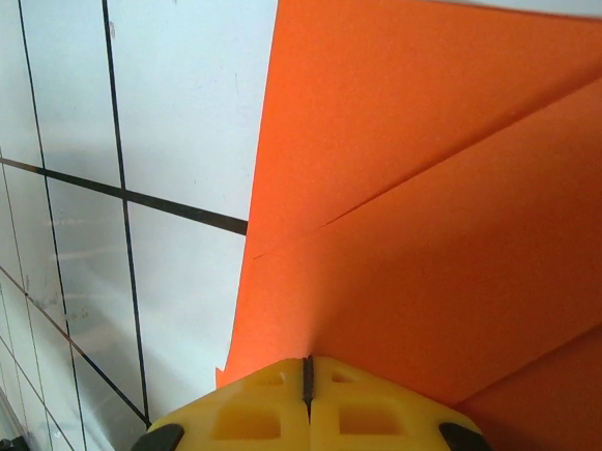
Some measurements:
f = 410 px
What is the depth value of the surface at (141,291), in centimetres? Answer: 15.6
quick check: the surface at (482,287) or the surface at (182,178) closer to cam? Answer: surface at (482,287)
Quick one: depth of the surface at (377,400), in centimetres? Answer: 7.0
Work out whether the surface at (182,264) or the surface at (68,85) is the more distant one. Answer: surface at (68,85)
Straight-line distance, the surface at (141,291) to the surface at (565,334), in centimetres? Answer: 14.0
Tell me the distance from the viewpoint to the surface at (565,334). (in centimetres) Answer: 5.7
